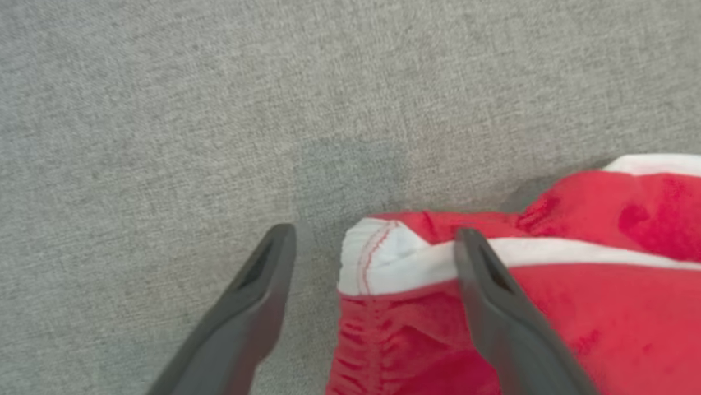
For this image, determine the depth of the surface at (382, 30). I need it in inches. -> 4.9 in
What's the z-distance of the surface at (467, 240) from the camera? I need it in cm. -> 9.5 cm
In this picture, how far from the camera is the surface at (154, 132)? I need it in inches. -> 5.1 in
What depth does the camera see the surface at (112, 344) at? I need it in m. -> 0.136 m
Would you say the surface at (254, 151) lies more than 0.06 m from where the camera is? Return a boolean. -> true
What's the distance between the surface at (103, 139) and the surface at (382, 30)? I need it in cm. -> 9.4 cm
